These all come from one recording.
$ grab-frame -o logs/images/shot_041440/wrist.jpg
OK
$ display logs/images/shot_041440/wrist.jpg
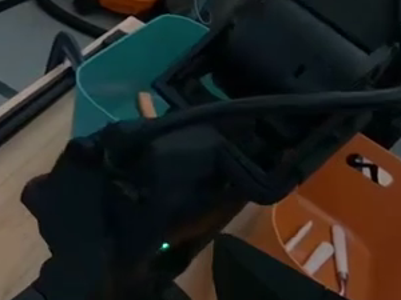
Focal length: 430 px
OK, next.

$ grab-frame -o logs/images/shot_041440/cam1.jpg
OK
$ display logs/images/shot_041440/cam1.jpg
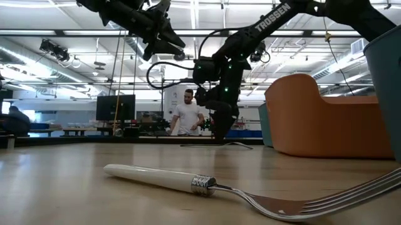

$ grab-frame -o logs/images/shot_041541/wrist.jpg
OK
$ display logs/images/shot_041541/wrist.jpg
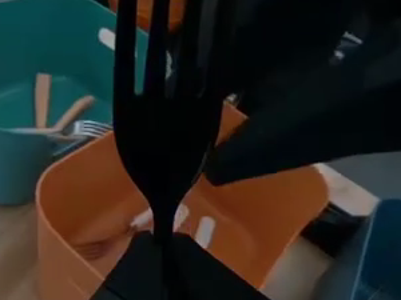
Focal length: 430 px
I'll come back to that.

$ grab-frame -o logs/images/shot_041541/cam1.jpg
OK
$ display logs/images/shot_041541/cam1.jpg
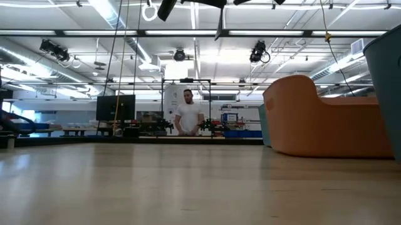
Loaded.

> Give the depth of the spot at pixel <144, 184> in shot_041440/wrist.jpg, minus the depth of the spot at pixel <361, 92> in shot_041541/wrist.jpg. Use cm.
5.8 cm.
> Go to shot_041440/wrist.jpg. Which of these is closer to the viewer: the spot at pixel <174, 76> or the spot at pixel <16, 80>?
The spot at pixel <174, 76>.
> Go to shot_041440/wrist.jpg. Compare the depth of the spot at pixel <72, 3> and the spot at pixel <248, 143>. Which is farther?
The spot at pixel <72, 3>.
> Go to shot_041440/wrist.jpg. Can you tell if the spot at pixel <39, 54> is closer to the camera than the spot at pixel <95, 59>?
Nope.
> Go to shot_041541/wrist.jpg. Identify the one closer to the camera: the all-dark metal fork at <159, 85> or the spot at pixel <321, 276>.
The all-dark metal fork at <159, 85>.
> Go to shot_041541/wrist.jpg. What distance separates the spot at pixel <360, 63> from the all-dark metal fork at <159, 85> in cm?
4.7 cm.
